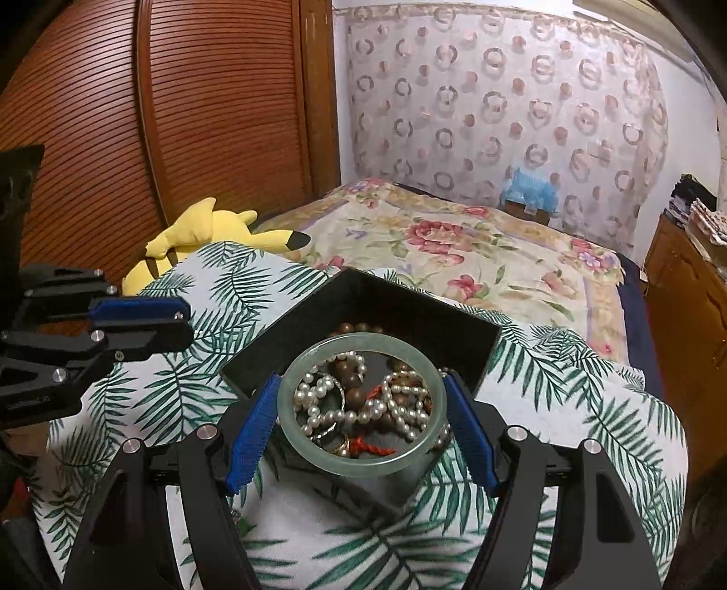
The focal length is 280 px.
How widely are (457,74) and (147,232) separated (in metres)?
1.921

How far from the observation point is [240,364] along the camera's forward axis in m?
0.161

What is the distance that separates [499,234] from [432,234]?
0.279 m

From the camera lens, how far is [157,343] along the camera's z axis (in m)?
0.106

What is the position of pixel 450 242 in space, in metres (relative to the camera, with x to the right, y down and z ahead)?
(0.315, -0.230, 0.951)

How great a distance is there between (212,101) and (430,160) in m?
1.532

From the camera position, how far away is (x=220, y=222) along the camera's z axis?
0.629 metres

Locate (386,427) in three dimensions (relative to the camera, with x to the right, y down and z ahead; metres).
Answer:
(0.017, 0.081, 0.173)

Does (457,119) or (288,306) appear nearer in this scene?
(288,306)

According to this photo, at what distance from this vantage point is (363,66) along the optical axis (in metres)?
1.520

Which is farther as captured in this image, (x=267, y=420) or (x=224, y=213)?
(x=224, y=213)

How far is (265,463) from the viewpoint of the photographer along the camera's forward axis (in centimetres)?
15.8

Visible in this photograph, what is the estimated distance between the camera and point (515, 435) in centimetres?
7.0

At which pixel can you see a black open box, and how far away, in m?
(364, 291), 0.219 m

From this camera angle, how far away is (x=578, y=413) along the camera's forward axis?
0.161 m

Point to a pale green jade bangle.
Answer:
(361, 404)

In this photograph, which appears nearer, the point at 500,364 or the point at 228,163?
the point at 500,364

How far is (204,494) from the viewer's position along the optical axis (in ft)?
0.162

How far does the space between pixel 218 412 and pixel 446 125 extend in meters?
2.011
